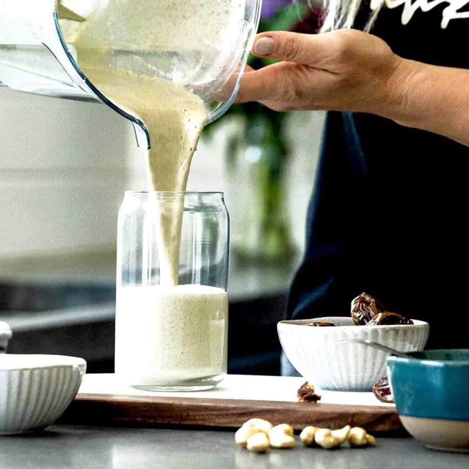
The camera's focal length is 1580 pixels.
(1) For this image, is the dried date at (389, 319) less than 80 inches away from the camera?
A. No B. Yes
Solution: B. Yes
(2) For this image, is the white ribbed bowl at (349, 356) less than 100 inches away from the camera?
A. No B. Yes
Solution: B. Yes
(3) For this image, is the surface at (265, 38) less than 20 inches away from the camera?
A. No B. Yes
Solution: A. No
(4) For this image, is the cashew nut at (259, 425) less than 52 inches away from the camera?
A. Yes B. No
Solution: A. Yes
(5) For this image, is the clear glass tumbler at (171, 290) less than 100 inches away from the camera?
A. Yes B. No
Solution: A. Yes
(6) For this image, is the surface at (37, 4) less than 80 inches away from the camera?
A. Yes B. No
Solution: A. Yes
